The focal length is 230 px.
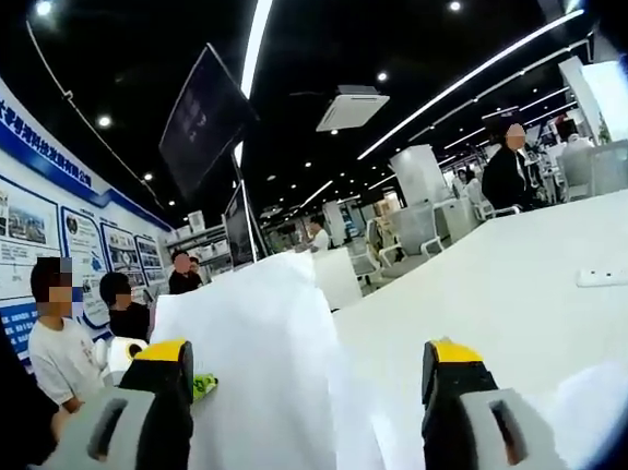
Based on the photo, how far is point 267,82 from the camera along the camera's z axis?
233.6cm

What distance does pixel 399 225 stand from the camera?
253.6cm

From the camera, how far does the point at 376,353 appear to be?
274 mm

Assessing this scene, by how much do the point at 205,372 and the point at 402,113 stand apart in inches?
192.96

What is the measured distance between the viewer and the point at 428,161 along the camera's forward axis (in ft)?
17.70

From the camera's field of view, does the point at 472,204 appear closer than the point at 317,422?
No

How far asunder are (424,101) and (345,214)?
2.99 m

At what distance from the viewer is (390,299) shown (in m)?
0.46

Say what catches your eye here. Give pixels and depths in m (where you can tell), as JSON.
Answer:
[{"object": "table", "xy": [525, 304]}, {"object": "papers", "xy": [252, 392], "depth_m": 0.130}]

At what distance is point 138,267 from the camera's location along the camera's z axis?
251.9cm

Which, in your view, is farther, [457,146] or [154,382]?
[457,146]

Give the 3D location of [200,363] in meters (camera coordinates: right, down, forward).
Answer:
(-0.102, 0.116, 0.166)

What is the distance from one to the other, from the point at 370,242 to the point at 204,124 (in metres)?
2.05

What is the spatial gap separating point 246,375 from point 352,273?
194.5 cm

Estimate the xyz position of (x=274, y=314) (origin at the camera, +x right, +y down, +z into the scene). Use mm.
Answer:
(-32, 66, 181)

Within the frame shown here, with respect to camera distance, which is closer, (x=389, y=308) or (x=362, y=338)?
(x=362, y=338)

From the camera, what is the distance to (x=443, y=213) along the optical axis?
3015 mm

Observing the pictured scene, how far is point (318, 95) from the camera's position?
9.443ft
